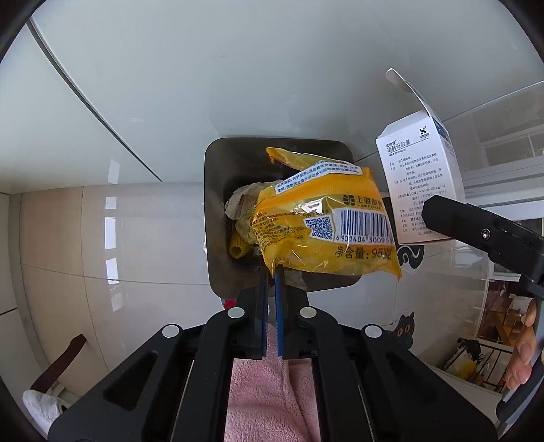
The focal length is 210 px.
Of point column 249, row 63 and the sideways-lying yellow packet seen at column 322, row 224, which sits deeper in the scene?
point column 249, row 63
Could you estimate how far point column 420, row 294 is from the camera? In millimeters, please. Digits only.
769
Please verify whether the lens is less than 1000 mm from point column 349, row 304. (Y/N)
Y
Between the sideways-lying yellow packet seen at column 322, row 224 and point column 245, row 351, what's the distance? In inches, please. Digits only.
2.7
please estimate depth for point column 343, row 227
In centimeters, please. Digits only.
9.6
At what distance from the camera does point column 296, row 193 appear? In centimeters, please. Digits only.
11.1
